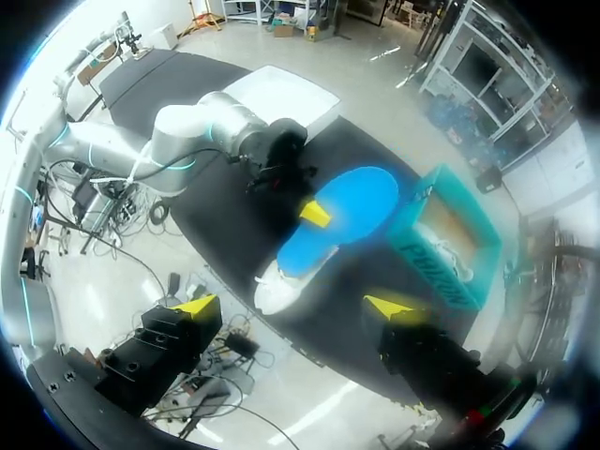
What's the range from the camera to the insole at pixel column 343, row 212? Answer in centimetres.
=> Close to 25.2 centimetres.
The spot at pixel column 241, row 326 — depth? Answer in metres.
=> The spot at pixel column 241, row 326 sits about 1.070 metres away.
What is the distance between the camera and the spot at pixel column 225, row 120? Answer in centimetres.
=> It's roughly 31.5 centimetres from the lens.
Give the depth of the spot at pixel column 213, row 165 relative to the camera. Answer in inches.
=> I'd estimate 24.0 inches.
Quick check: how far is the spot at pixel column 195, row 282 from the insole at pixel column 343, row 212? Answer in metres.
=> roughly 1.185 metres
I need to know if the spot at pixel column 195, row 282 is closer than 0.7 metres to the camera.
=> No
